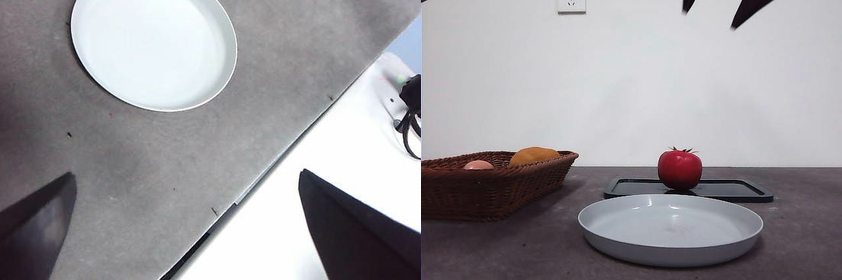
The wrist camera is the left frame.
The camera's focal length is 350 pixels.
The left-right offset of the plate at column 154, row 36 with respect to the end effector is 40 mm to the left.
The approach-axis offset between the TCP and the plate at column 154, row 36 is 288 mm.
